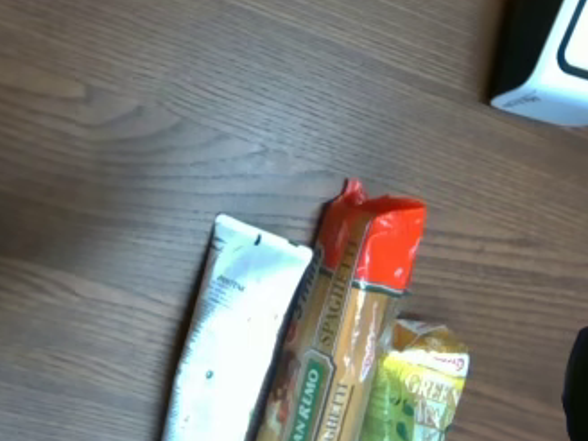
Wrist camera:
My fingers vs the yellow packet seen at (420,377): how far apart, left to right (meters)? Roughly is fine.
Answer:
Right 0.12 m
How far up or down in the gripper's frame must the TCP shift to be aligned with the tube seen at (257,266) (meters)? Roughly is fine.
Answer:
Down 0.16 m
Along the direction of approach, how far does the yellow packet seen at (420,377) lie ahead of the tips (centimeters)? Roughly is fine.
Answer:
23 cm
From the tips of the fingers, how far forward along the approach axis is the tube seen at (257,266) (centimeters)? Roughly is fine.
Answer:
24 cm
